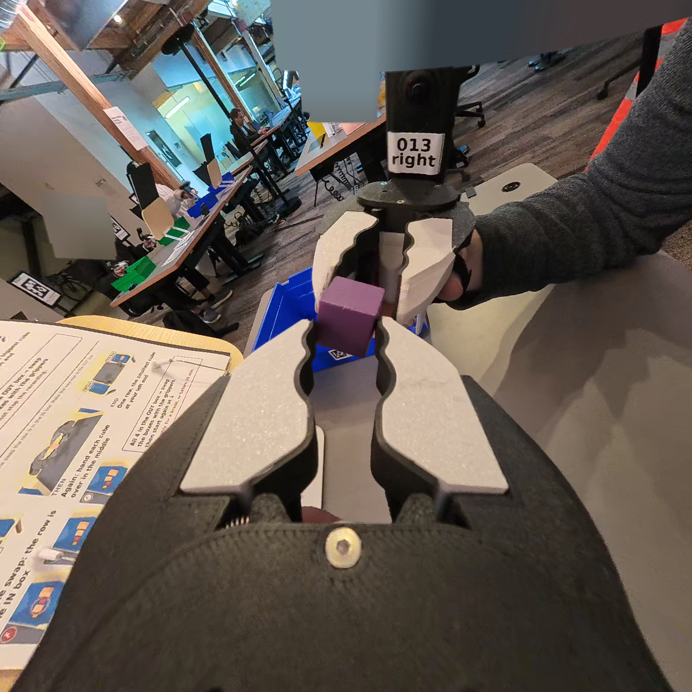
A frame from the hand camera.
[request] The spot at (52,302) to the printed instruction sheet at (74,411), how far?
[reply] 303.0 cm
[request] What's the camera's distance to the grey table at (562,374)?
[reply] 34.0 cm
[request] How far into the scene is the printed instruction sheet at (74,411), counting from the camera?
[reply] 29.4 cm
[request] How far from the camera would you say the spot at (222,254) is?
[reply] 313.9 cm
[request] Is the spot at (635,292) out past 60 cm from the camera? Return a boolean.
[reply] false
